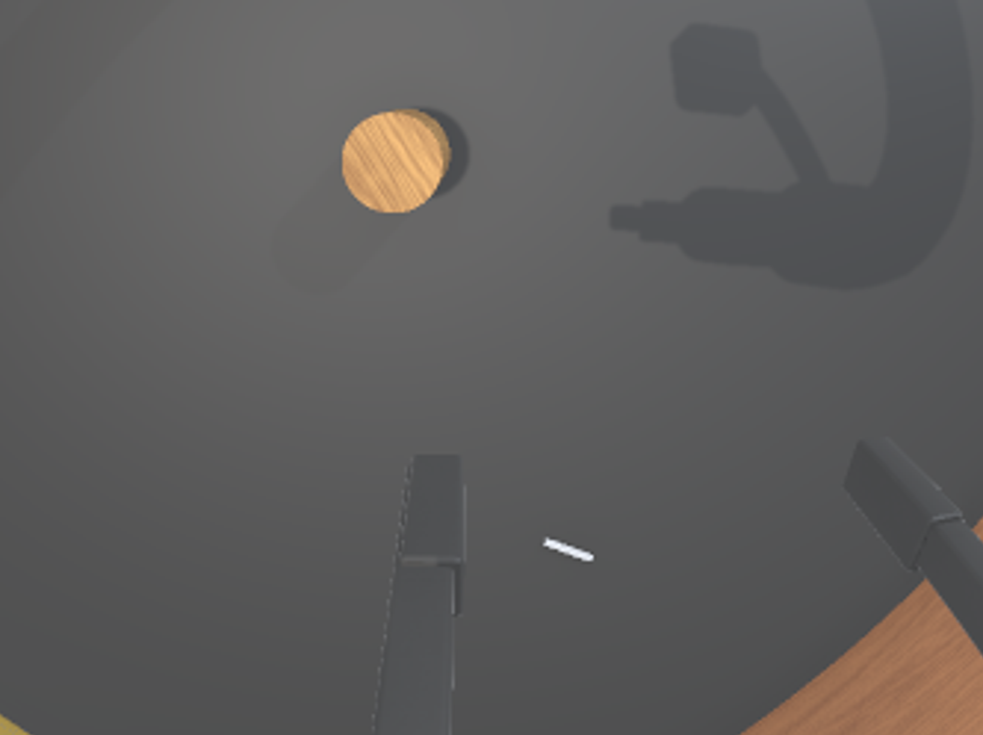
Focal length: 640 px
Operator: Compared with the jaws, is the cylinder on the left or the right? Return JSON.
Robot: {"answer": "left"}
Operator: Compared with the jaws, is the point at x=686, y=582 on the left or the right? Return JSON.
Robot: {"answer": "right"}
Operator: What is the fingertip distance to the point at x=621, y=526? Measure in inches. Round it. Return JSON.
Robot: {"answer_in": 13}
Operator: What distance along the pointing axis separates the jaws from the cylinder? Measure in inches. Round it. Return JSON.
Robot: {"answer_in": 8}
